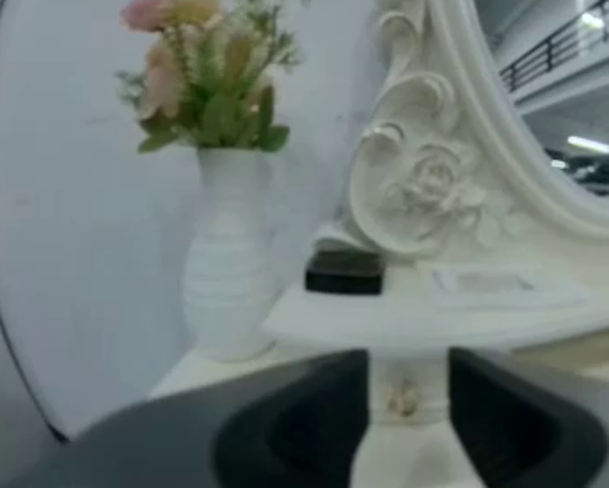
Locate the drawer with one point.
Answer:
(421, 371)

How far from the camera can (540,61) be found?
85.76 inches

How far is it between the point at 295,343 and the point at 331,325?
25mm

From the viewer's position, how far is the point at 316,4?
25.4 cm

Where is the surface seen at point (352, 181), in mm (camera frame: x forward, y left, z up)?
(251, -44, 60)

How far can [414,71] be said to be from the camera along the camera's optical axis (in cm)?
21.3

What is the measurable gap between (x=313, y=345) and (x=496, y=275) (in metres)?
0.186

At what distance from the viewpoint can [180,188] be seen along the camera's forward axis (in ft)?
1.168

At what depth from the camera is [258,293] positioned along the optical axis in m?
0.259

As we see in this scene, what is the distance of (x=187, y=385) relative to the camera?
241 mm

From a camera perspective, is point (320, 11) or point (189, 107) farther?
point (320, 11)

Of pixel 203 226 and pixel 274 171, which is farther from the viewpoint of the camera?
pixel 274 171

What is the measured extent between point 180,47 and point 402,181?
0.681 ft

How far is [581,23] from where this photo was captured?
1.431 m

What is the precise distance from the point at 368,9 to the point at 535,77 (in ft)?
13.467

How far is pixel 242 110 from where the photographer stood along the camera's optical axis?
210mm

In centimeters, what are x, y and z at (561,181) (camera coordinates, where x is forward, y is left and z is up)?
(18.8, -26.2, 6.3)

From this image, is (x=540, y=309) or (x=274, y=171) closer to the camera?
(x=540, y=309)
